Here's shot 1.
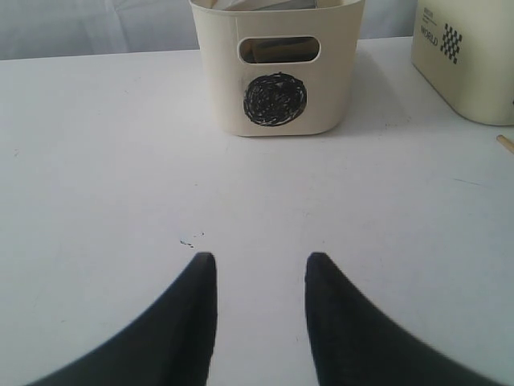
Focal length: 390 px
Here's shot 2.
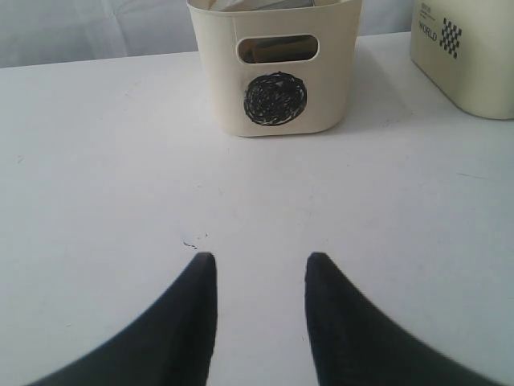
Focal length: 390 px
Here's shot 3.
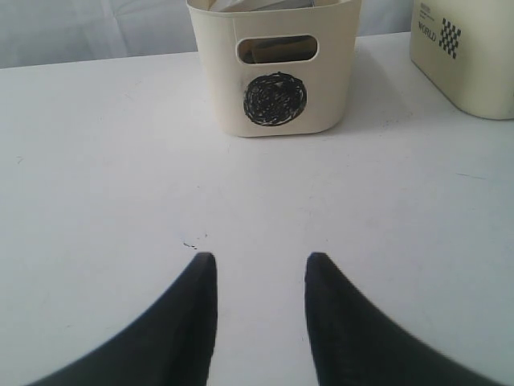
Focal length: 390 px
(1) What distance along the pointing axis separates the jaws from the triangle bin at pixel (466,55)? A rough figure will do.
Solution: 30 cm.
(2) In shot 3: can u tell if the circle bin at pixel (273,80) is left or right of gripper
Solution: Right.
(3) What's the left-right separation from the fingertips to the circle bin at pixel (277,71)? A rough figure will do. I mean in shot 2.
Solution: Right 2 cm.
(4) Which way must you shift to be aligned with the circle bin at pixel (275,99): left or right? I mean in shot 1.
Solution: Right.
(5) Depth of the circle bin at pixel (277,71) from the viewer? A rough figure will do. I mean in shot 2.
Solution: 36 cm.
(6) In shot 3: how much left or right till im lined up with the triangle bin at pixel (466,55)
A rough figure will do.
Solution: Right 20 cm.
